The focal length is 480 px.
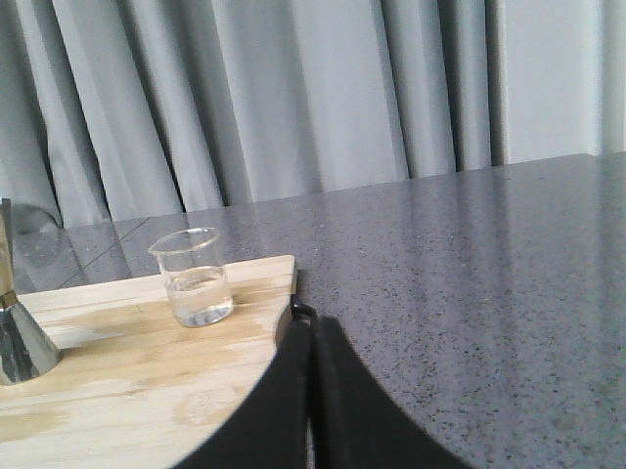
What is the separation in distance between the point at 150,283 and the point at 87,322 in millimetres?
71

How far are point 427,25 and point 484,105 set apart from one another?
0.141 m

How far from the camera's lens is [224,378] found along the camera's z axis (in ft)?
0.913

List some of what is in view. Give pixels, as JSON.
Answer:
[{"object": "beaker", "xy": [194, 277]}]

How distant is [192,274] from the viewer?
336 mm

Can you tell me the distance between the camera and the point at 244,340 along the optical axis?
0.316m

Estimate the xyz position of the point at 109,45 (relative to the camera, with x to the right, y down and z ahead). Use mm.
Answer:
(-300, -259, 698)

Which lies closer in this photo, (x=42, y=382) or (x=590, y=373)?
(x=590, y=373)

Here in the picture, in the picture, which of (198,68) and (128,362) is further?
(198,68)

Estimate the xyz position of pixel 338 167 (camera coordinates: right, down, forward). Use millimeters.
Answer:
(35, -90, 756)

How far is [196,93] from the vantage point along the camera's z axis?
2.401 feet

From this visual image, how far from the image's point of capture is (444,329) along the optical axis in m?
0.323

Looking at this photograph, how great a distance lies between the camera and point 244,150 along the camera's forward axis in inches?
28.93

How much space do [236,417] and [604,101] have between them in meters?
0.753

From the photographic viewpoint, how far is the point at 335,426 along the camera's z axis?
2.88 inches

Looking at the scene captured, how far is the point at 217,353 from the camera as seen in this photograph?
1.008 ft

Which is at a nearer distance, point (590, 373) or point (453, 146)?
point (590, 373)

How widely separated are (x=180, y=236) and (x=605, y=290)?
30.8cm
